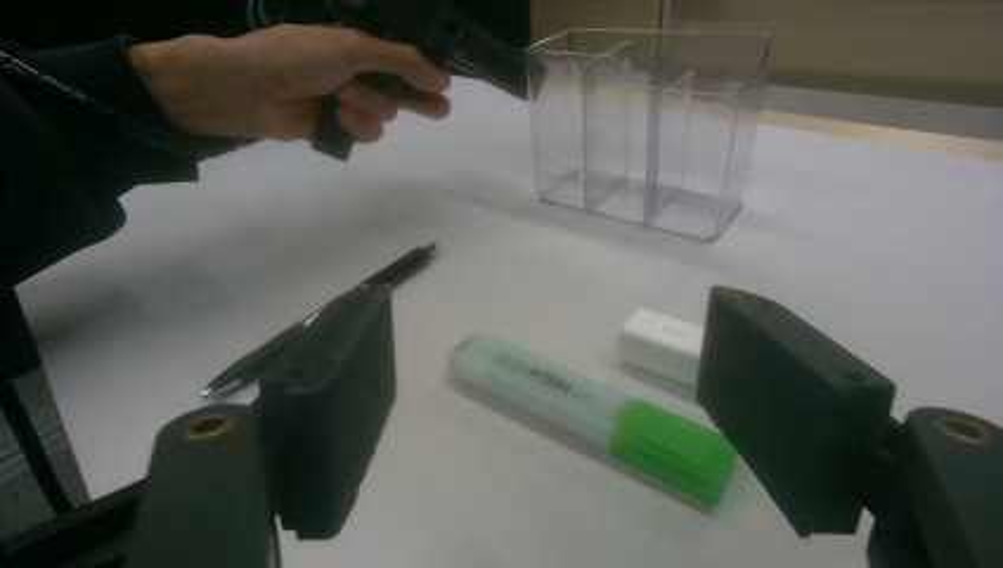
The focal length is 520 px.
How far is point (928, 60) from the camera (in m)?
1.337
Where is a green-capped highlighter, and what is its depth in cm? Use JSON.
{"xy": [677, 450], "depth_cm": 17.6}
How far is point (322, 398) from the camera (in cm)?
6.6
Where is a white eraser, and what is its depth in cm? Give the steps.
Position in the image: (658, 337)
Edges: (654, 371), (672, 318)
Size in the image = sqrt((672 - 654)^2 + (371 - 318)^2) = 56 px
Physical size ≈ 2.4 cm
Distance = focal length * physical size / size in the image = 520 * 2.4 / 56 = 22.3 cm
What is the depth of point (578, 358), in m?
0.237
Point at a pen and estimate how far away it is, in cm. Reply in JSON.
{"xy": [237, 375], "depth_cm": 24.0}
